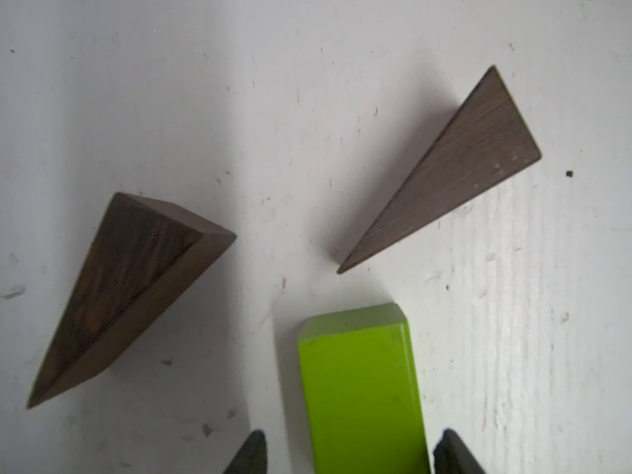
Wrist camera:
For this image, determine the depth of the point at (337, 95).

It's 12.3 cm away.

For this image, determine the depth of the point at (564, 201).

It's 11.3 cm away.

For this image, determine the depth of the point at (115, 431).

It's 13.2 cm away.

